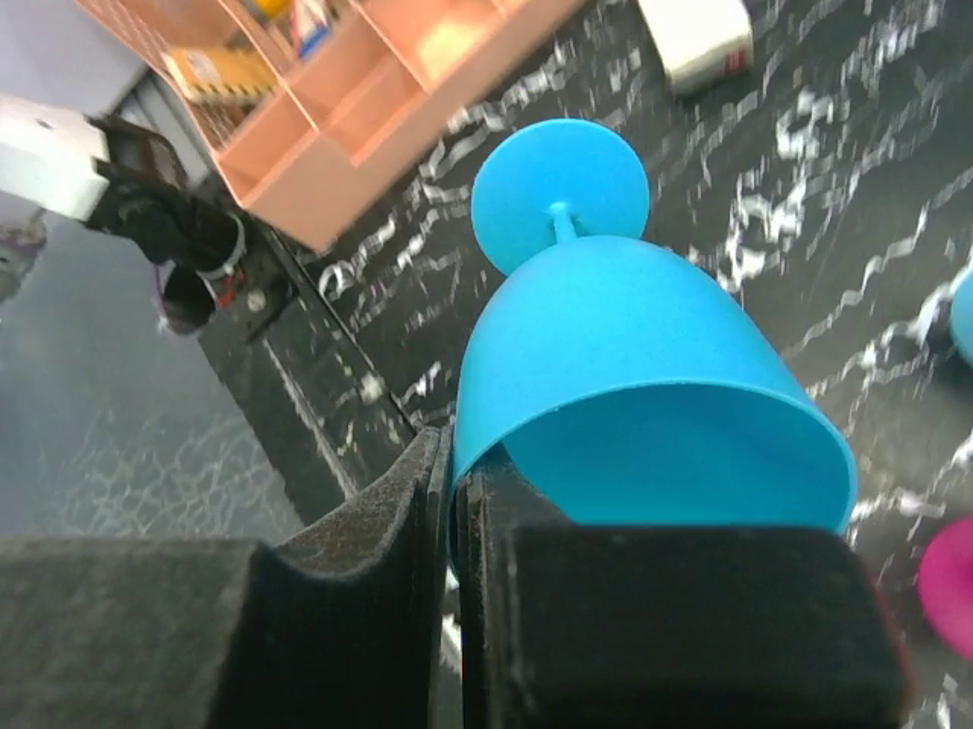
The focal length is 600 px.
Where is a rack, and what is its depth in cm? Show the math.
Location: (356, 113)
Edges: (329, 37), (329, 246)
Apparent size = 246 - 37 = 209 px
Real size: about 16.2 cm
Distance from the camera = focal length * real size / apparent size = 600 * 16.2 / 209 = 46.5 cm
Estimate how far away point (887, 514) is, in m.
0.312
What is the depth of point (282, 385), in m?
0.508
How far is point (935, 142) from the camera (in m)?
0.341
